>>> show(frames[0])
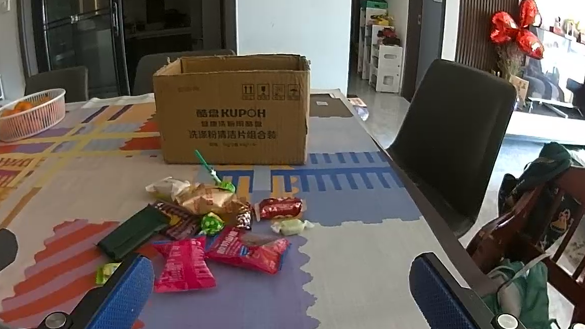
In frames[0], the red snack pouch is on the left.
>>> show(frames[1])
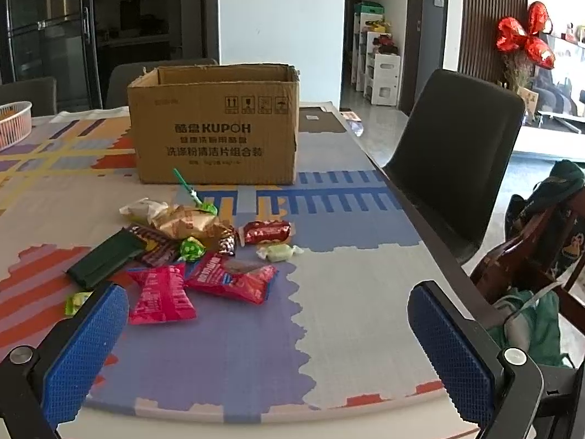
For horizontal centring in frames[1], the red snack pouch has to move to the right.
